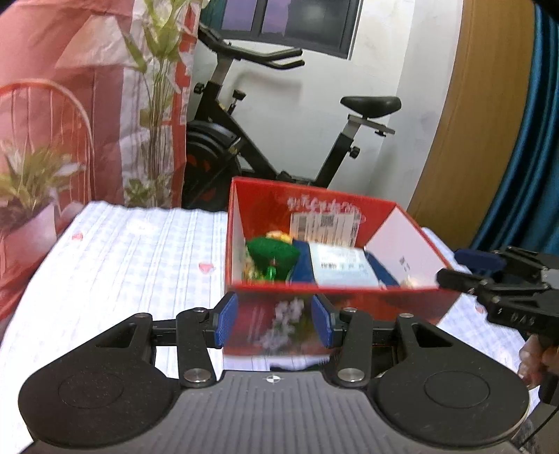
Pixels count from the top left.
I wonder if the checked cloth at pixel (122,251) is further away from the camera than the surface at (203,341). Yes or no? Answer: Yes.
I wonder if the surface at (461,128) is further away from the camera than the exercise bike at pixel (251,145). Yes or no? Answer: No.
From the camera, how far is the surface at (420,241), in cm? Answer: 37.7 cm.
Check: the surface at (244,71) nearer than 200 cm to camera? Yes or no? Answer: Yes.
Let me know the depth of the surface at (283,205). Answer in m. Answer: 0.431 m.
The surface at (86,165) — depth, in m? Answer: 0.467 m.
